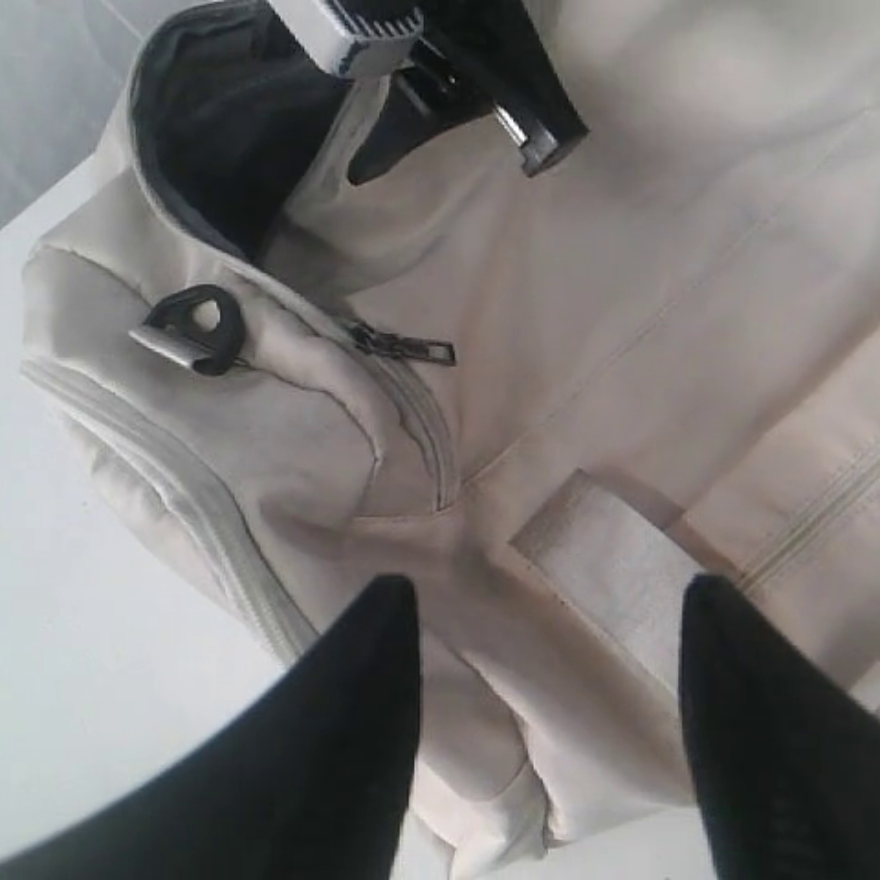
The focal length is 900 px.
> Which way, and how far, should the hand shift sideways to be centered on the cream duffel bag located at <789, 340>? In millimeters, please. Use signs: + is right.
97
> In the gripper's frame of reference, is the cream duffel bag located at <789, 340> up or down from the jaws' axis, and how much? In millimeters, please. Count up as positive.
-31
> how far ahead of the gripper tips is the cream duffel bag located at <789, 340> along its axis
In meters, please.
0.239
